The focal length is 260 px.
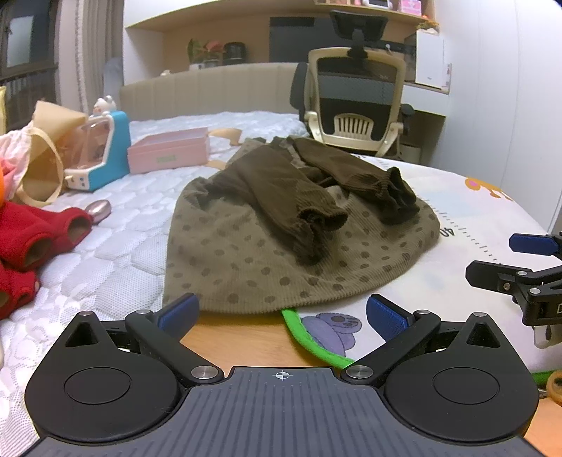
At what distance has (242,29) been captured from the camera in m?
1.65

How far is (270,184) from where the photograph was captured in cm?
35.3

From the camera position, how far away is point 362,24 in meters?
0.84

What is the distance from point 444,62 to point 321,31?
36.01 inches

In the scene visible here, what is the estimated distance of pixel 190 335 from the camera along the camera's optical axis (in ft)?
0.64

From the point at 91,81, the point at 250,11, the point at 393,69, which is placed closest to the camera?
the point at 393,69

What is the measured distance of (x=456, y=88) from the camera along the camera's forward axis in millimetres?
1159

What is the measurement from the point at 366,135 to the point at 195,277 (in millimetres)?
1192

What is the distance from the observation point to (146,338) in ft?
0.24

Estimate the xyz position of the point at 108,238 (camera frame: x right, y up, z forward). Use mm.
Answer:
(-246, -9, 315)

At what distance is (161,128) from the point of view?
1.19 metres

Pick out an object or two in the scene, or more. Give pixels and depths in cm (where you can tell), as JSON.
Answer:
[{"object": "quilted mattress cover", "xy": [134, 218], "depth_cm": 36.8}, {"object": "red garment", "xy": [33, 239]}, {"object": "olive polka-dot dress", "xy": [281, 246], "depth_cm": 27.9}]

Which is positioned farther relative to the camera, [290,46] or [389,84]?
[290,46]

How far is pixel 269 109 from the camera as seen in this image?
1.51 meters

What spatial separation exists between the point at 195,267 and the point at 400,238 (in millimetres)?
236

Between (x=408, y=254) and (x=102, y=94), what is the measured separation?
2.98 meters

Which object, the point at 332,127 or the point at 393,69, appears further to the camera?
the point at 332,127

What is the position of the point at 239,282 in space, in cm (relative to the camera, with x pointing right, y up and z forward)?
(-3.8, -4.5, 22.7)
